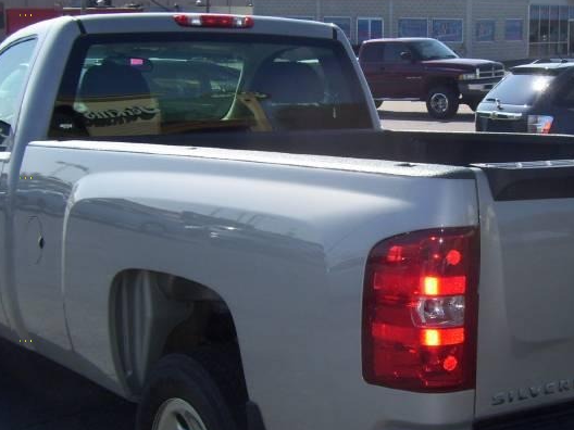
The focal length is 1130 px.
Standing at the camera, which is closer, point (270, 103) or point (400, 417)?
point (400, 417)

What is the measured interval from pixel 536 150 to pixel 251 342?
2.44 meters

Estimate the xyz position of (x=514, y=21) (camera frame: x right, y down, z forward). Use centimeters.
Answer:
(1129, -963, 5538)

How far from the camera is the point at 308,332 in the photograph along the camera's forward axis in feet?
10.5

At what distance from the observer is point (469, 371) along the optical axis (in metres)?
2.99

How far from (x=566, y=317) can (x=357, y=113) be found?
9.77 ft

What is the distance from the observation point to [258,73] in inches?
225

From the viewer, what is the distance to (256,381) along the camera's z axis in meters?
3.44

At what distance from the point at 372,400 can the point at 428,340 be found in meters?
0.24

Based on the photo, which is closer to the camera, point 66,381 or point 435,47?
point 66,381

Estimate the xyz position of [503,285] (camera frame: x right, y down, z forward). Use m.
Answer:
(0.58, 0.19, 3.00)

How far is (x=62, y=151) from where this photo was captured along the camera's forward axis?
468 centimetres

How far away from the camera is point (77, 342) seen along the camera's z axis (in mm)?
4559

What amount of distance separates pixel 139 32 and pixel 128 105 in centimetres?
36

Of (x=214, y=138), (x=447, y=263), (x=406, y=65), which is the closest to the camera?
(x=447, y=263)

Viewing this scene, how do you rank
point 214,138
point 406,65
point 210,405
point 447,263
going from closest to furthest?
point 447,263 < point 210,405 < point 214,138 < point 406,65

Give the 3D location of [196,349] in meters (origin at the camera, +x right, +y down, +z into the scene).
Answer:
(-0.31, 0.46, 3.92)

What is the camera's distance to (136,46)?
5383 millimetres

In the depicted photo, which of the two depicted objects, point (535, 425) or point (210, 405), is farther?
point (210, 405)

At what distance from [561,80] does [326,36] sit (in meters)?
7.76

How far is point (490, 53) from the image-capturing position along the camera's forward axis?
54.3 meters

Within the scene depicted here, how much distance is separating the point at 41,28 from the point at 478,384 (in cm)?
319

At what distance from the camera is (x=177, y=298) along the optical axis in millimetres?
4076
